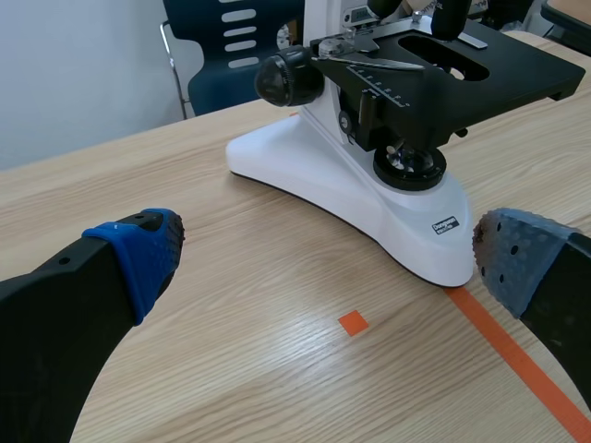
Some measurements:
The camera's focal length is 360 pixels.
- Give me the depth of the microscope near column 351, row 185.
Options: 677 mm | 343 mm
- 343 mm
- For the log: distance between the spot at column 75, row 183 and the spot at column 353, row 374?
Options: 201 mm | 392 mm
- 392 mm
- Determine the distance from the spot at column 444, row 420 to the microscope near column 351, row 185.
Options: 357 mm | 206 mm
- 206 mm
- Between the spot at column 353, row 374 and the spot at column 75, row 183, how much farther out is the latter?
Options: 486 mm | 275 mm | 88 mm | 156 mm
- 156 mm
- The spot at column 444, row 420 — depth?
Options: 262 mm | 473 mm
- 262 mm
